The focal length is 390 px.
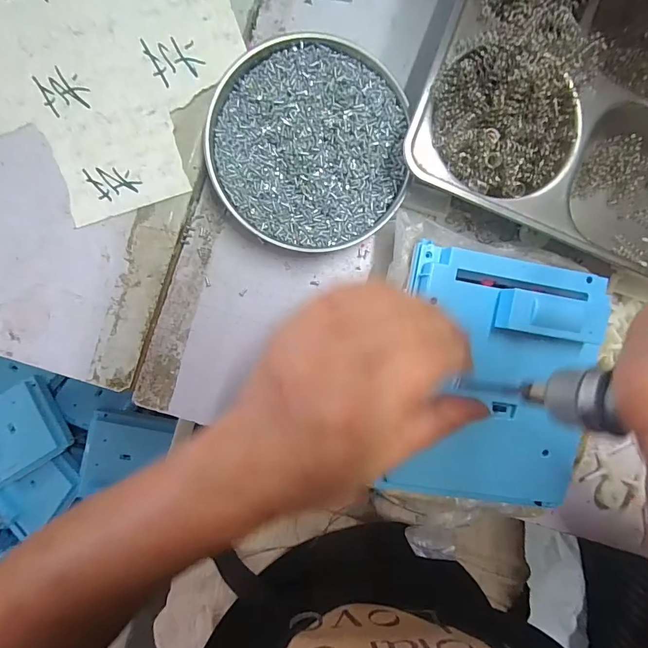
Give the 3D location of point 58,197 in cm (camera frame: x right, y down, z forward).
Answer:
(-17.8, -8.5, 26.0)

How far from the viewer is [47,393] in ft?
2.085

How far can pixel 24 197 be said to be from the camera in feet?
0.852

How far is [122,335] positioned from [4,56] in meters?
0.196

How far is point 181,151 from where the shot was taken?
10.32 inches

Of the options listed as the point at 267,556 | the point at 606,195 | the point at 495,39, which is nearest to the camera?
the point at 495,39

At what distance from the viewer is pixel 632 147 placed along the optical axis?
27.7cm

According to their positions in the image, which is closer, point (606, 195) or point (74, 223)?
point (74, 223)

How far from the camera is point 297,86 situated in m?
0.259

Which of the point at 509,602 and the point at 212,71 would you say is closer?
the point at 212,71

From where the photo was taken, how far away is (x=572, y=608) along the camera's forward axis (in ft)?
2.044

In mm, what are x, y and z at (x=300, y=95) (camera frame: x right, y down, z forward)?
(-16, -154, 260)

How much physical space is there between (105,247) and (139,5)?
0.159 metres

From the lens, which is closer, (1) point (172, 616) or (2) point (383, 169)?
(2) point (383, 169)

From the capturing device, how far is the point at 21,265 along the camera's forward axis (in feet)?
0.856

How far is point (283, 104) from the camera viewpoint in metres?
0.261

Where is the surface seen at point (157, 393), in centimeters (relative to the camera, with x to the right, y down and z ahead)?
(-12.1, 5.1, 28.2)

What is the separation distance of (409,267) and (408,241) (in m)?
0.017

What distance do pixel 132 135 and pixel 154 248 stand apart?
7.6 cm

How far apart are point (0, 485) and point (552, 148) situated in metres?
0.881

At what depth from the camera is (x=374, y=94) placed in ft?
0.858

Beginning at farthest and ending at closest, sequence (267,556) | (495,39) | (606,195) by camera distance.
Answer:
(267,556)
(606,195)
(495,39)

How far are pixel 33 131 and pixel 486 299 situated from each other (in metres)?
0.314
